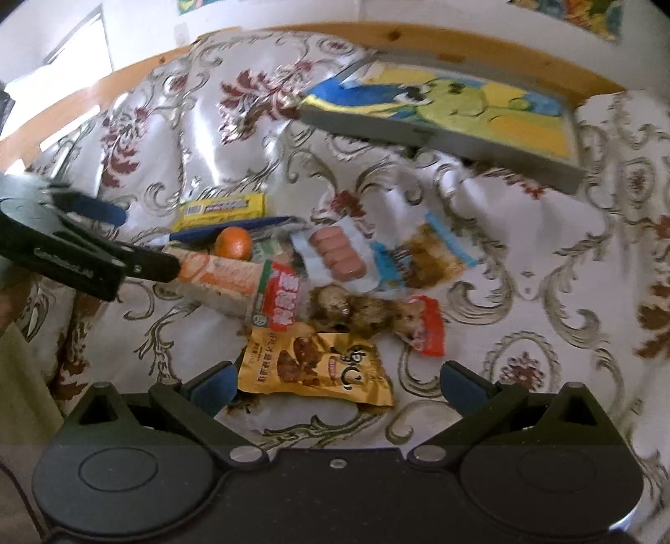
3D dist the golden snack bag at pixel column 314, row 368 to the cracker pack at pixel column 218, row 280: 10.2 cm.
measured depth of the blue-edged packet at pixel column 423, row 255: 27.6 cm.
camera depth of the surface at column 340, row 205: 31.7 cm.
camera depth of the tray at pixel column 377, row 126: 31.5 cm.
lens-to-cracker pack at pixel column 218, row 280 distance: 23.2 cm.
